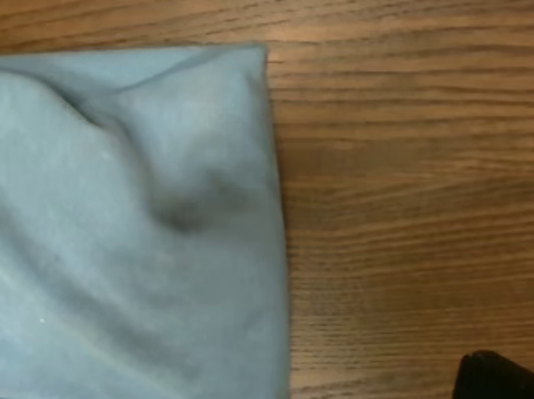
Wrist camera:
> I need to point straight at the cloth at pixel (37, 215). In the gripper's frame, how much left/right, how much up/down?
Left 8.0 cm / down 5.2 cm.
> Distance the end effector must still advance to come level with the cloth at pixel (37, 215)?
15.8 cm.
